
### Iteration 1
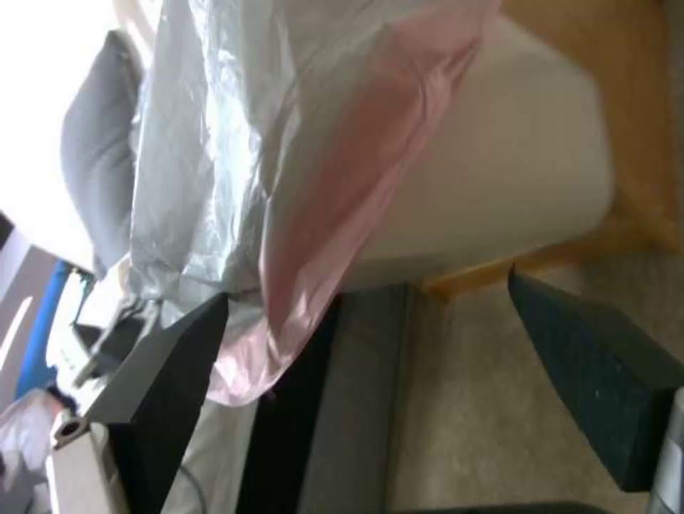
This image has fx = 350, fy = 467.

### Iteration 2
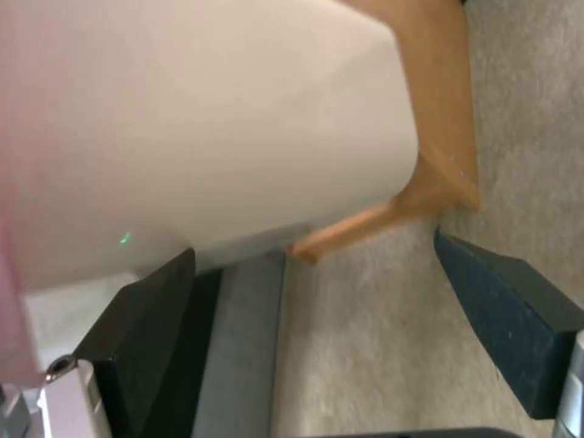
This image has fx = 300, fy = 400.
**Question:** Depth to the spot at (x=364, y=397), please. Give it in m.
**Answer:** Roughly 0.484 m.

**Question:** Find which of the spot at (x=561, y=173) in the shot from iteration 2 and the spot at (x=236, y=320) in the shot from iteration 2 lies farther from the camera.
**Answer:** It would be the spot at (x=236, y=320) in the shot from iteration 2.

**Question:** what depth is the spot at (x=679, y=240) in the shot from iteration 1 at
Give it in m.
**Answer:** 0.408 m, roughly.

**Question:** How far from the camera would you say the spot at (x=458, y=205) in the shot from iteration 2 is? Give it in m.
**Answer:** Estimated at 0.443 m.

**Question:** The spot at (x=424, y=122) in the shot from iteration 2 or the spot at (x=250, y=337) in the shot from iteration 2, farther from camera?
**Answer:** My answer is the spot at (x=250, y=337) in the shot from iteration 2.

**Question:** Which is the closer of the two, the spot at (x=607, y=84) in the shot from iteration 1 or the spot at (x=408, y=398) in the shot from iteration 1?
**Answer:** The spot at (x=607, y=84) in the shot from iteration 1 is in front.

